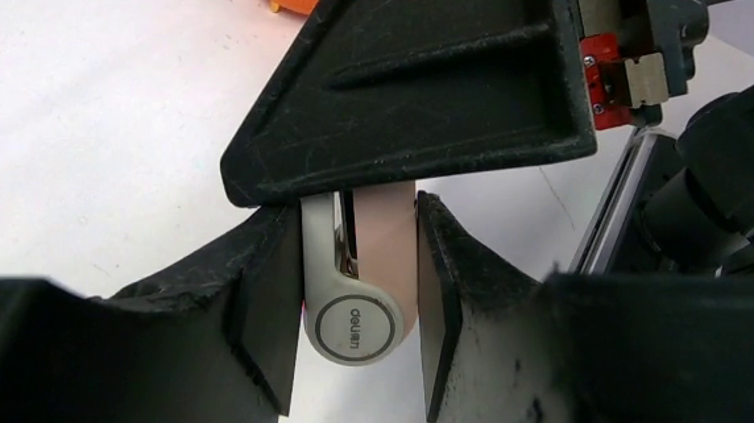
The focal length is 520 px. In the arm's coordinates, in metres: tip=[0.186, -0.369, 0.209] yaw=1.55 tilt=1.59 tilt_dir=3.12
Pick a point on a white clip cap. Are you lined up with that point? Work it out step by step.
White clip cap: at (352, 322)
Going straight down, the gripper lands at: (362, 202)
Offset right in the picture ≈ 0.000 m
Offset up in the picture ≈ -0.033 m
Picture right, in the arm's axes = (cos(yaw), sin(yaw)) = (cos(1.55), sin(1.55)) = (0.021, 1.000)
Picture up, in the arm's axes = (-sin(yaw), cos(yaw)) = (-1.000, 0.021)
Move = offset right × picture right + offset up × picture up = 0.000 × (0.021, 1.000) + (-0.033) × (-1.000, 0.021) = (0.033, -0.001) m
New position = tip + move = (0.186, -0.369) + (0.033, -0.001) = (0.219, -0.370) m
Distance to move = √(0.033² + (-0.001)²) = 0.033 m
Lined up (within 0.02 m)? 0.033 ≥ 0.02, so no
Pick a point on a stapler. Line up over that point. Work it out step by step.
Stapler: at (388, 245)
Going straight down, the gripper lands at: (362, 202)
Offset right in the picture ≈ 0.005 m
Offset up in the picture ≈ -0.020 m
Picture right, in the arm's axes = (cos(yaw), sin(yaw)) = (cos(1.55), sin(1.55)) = (0.021, 1.000)
Picture up, in the arm's axes = (-sin(yaw), cos(yaw)) = (-1.000, 0.021)
Move = offset right × picture right + offset up × picture up = 0.005 × (0.021, 1.000) + (-0.020) × (-1.000, 0.021) = (0.020, 0.005) m
New position = tip + move = (0.186, -0.369) + (0.020, 0.005) = (0.206, -0.364) m
Distance to move = √(0.020² + 0.005²) = 0.021 m
Lined up already (within 0.02 m)? 0.021 ≥ 0.02, so no
